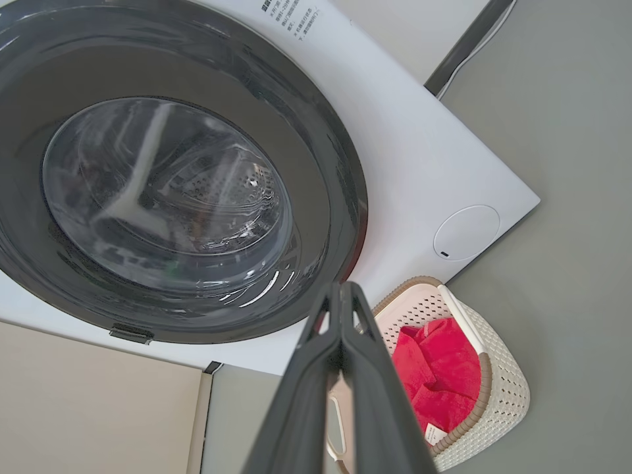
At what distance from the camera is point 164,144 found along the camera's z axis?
0.419m

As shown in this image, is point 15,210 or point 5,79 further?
point 15,210

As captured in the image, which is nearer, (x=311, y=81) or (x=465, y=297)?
(x=311, y=81)

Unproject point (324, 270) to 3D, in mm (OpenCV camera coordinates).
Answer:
(14, 52, 497)

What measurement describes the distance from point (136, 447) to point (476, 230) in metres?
1.539

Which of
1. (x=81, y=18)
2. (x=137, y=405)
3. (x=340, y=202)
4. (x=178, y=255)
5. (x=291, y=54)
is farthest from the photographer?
(x=137, y=405)

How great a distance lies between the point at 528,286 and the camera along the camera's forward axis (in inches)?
19.15

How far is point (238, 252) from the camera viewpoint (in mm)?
536

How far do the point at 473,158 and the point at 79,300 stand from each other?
0.615 metres

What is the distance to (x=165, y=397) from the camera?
1519mm

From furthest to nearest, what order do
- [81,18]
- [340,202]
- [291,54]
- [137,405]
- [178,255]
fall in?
[137,405]
[178,255]
[340,202]
[291,54]
[81,18]

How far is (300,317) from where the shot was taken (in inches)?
21.96

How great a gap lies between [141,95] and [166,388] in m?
1.596

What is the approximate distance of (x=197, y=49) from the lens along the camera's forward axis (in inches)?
12.19

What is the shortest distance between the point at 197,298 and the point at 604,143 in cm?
70.4

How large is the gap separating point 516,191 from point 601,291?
0.187 m

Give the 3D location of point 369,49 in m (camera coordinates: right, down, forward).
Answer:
(0.058, -0.202, 0.359)

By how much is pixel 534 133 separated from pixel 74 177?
0.753m

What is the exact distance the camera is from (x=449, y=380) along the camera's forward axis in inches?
18.24

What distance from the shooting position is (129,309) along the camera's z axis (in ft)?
1.730

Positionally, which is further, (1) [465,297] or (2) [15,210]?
(1) [465,297]

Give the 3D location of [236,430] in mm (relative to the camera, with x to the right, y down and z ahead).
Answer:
(-314, 765, 1230)

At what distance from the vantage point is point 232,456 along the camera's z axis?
1.162 metres
